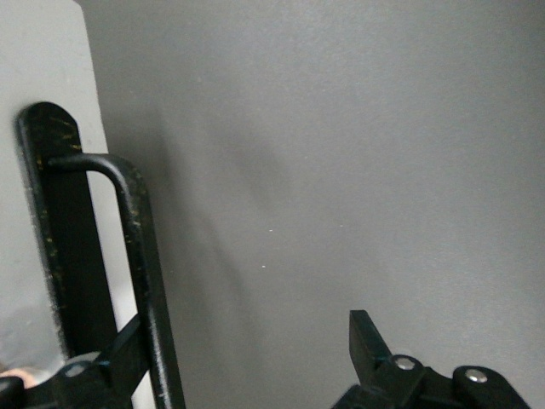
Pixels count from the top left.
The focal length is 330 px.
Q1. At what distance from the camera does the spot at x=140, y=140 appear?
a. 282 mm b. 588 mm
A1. a

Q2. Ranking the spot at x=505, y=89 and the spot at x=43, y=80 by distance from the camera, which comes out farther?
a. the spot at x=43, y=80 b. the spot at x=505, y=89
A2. b

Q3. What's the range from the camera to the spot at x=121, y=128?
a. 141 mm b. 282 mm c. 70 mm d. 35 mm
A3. b

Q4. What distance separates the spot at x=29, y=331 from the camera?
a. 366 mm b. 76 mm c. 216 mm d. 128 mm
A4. d

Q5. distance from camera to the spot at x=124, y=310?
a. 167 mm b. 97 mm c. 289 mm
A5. a

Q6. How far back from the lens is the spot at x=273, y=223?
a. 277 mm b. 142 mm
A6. a

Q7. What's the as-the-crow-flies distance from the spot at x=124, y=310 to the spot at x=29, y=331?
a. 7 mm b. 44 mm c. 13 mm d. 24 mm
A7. b

